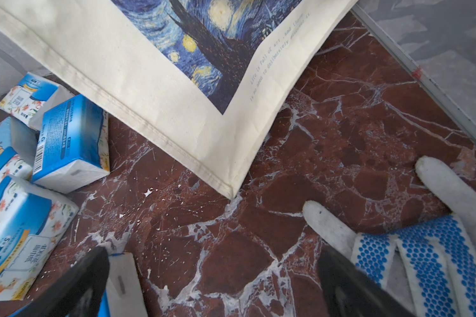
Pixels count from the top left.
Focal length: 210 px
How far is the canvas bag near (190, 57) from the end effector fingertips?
About 165 mm
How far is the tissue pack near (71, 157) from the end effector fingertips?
About 298 mm
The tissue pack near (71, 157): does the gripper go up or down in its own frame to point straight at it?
Down
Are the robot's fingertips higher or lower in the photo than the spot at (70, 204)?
Lower
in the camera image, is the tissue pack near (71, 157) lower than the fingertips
No
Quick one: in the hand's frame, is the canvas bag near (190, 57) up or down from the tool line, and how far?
Up by 58 mm
